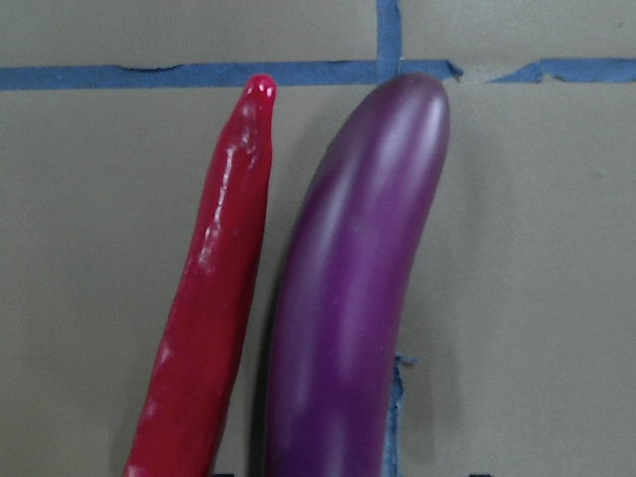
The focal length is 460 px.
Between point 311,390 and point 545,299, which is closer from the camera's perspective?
point 311,390

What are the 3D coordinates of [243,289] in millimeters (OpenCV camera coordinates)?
(-27, 17, 165)

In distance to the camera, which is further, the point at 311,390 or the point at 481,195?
the point at 481,195

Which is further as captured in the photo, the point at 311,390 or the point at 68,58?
the point at 68,58

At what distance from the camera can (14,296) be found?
0.19 meters

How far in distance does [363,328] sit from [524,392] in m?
0.08

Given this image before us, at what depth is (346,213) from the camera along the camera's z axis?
5.77 inches

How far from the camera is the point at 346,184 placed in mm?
149

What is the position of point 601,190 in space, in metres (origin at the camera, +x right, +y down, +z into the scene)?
(0.110, -0.020, 0.179)

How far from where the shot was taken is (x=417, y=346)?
17.8cm

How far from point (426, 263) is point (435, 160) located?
4.3cm

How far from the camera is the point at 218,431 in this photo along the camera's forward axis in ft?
0.54

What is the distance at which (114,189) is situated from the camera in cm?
18.7

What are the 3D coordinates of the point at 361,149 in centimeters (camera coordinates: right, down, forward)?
(1.4, -3.0, 15.1)

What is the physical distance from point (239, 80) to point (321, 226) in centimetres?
7.9

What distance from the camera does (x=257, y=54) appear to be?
18.8 centimetres

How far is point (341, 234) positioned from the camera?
5.74 inches

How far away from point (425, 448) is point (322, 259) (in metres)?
0.09

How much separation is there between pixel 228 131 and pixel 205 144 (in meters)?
0.04

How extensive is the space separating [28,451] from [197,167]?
0.429 ft

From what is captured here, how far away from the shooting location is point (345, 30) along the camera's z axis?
18.7cm
